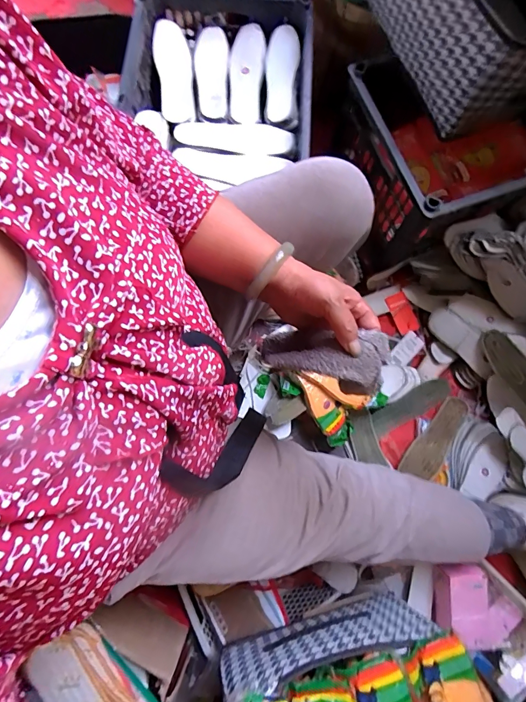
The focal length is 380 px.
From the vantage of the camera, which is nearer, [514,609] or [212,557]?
[212,557]

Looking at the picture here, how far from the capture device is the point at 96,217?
0.224m

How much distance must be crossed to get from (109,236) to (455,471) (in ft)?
2.617

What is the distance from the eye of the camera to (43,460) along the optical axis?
0.598 feet

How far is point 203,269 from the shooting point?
40.7cm

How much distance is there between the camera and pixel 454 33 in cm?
53.9

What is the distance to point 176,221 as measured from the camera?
36.4 centimetres

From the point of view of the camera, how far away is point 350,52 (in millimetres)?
768

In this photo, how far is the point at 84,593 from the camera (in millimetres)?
226

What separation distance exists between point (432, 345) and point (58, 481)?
2.640 feet

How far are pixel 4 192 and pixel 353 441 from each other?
28.72 inches

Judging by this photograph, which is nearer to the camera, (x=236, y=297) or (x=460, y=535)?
(x=236, y=297)

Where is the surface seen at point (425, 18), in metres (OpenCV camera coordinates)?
(0.255, -0.522, 0.569)

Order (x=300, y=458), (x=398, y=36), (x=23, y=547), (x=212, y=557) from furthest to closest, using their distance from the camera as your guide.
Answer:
(x=398, y=36)
(x=300, y=458)
(x=212, y=557)
(x=23, y=547)

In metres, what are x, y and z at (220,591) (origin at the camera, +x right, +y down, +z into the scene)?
(-0.075, 0.420, 0.679)

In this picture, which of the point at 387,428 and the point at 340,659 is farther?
the point at 387,428

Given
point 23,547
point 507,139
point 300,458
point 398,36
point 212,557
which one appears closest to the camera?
point 23,547

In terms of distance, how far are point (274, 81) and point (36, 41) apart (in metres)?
0.662

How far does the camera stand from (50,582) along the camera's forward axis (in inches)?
7.84

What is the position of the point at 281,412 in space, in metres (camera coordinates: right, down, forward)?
(0.037, 0.120, 0.750)

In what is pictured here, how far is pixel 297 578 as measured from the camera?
71.6 centimetres

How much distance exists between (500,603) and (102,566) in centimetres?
76.9

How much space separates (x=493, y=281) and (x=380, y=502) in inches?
19.60
